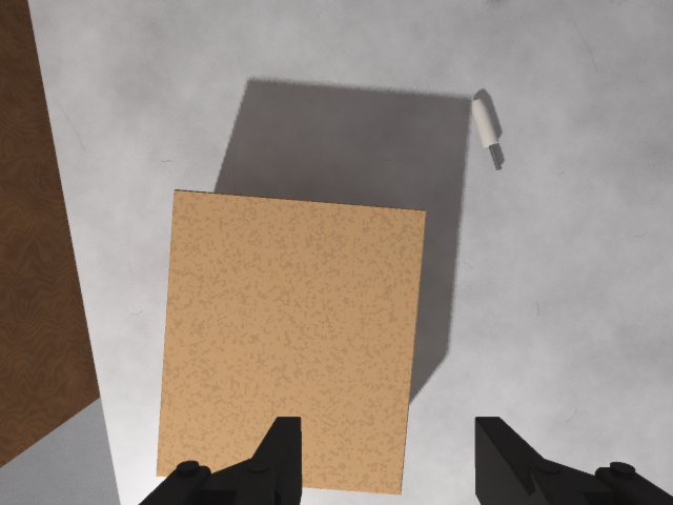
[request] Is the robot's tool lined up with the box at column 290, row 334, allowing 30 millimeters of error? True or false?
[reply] False
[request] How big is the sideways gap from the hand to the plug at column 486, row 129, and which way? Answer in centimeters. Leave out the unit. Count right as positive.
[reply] +8.2
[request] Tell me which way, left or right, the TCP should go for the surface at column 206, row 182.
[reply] left
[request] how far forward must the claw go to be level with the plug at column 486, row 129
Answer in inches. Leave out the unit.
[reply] 7.1
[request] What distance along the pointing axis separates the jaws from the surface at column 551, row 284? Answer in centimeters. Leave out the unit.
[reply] 19.5
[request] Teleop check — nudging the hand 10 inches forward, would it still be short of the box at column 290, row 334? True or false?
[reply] False
